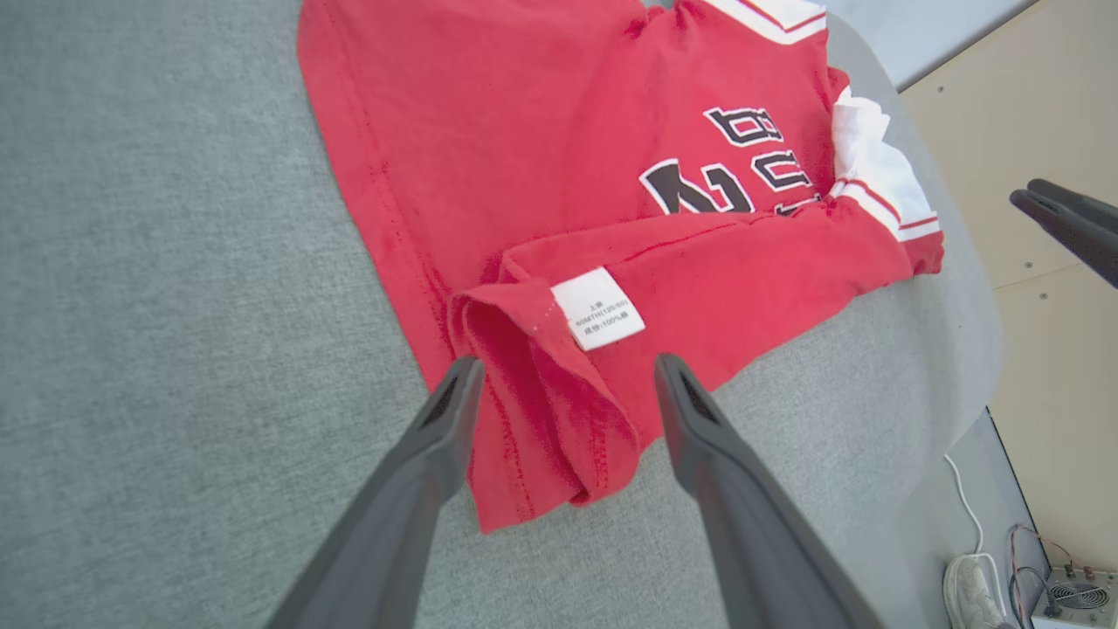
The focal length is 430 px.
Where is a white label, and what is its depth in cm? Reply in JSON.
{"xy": [599, 311], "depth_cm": 15.6}
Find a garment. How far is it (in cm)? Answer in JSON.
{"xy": [569, 138], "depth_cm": 19.5}
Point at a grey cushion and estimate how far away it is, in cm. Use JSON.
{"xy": [211, 385], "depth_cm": 11.8}
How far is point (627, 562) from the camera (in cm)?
16.3
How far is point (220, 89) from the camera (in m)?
0.14
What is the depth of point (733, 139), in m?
0.25
